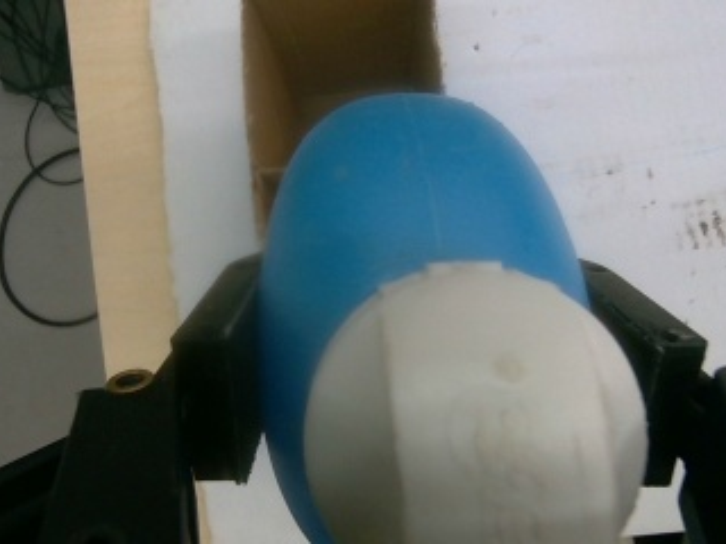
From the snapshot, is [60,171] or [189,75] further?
[60,171]

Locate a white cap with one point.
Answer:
(475, 413)

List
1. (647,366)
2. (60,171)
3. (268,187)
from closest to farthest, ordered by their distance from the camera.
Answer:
(647,366) → (268,187) → (60,171)

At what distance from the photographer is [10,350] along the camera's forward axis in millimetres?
1171

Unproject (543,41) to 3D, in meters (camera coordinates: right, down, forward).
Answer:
(0.148, -0.189, 0.401)

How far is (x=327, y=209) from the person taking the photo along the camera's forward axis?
0.264 ft

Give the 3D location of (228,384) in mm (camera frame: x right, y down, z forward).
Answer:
(-21, 17, 75)

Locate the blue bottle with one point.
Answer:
[411,214]

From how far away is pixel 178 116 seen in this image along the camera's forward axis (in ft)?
1.42

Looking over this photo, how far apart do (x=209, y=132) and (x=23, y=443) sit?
3.714 feet

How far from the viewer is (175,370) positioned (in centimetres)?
7.4

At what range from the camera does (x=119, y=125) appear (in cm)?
44.7

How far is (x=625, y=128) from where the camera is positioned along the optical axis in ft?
1.29

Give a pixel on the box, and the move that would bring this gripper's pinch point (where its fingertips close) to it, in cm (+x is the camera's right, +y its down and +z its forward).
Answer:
[339,57], offset (-2.7, -15.9, 23.5)

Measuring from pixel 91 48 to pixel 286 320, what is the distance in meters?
0.49

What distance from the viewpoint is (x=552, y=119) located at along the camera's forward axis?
0.40m

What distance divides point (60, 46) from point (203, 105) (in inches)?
36.33

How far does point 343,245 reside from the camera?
2.98 inches

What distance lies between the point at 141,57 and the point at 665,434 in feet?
1.62

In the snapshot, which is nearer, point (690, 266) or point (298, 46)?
point (298, 46)
